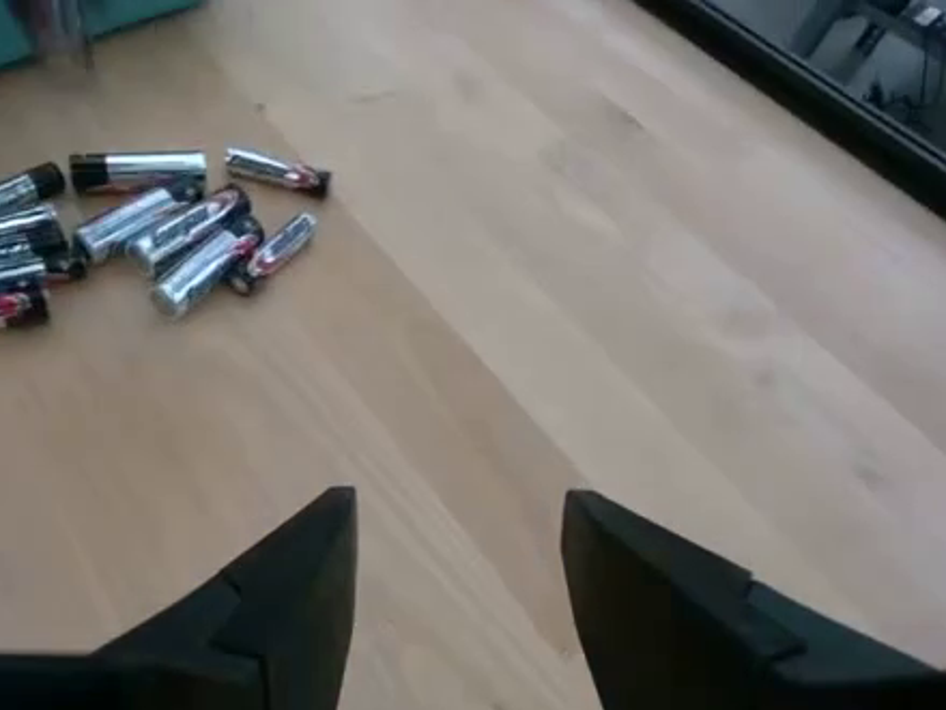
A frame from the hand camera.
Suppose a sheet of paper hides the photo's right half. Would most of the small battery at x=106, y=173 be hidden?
no

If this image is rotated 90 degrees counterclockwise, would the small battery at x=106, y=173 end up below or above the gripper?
below

